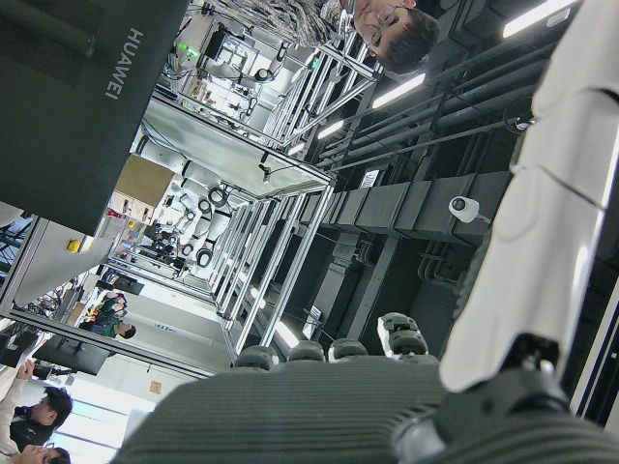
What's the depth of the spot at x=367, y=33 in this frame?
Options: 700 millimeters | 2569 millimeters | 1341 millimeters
1341 millimeters
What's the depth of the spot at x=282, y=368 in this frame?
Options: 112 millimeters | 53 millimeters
112 millimeters
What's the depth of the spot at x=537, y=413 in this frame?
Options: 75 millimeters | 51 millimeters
75 millimeters
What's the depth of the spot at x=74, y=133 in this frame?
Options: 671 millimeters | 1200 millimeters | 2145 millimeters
671 millimeters
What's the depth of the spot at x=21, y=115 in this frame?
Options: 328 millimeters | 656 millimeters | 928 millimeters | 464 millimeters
656 millimeters
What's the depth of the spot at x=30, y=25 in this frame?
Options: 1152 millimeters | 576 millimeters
576 millimeters
